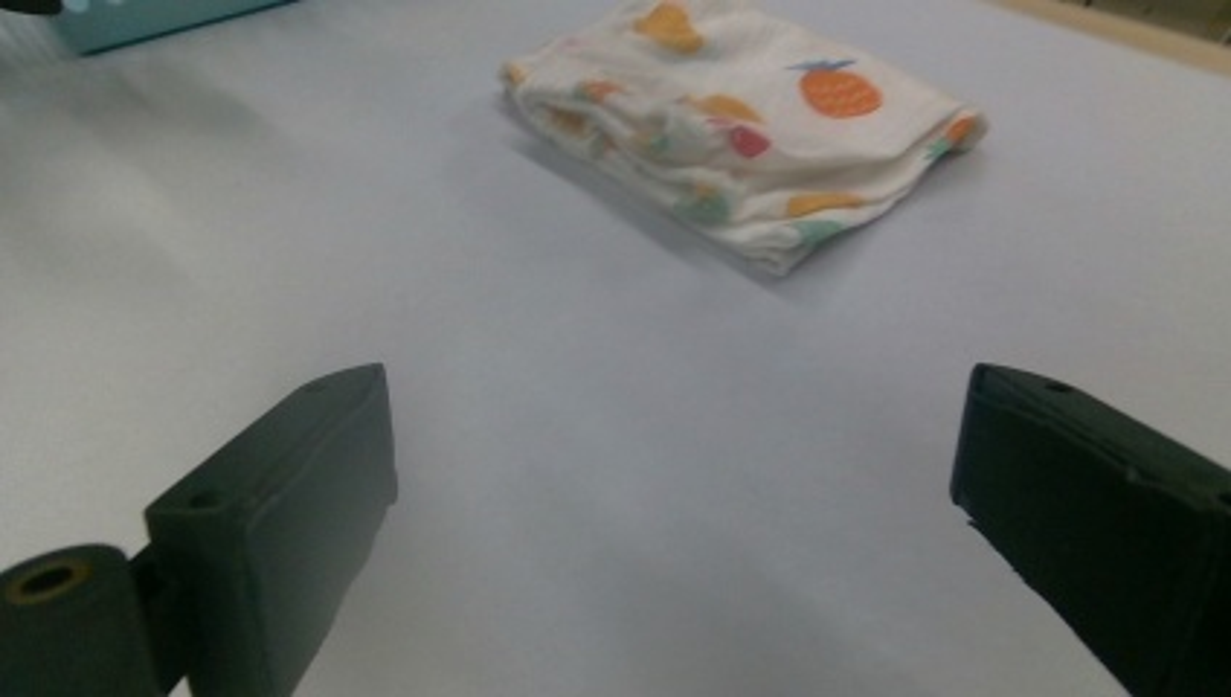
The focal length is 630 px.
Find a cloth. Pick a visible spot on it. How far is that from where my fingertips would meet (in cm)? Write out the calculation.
Where the fingertips would meet: at (664, 384), depth ≈ 11.2 cm
Cloth: at (747, 123), depth ≈ 21.6 cm
Ahead = object depth − fingertip depth = 21.6 − 11.2 = 10.4 cm
Right of the fingertips ≈ 3.7 cm
Down from the fingertips ≈ -8.3 cm
Straight-line distance = √(ahead² + right² + down²) = √(10.4² + 3.7² + (-8.3)²) = 13.8 cm
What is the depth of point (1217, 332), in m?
0.18
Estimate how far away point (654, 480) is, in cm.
15.2
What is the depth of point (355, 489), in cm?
8.0
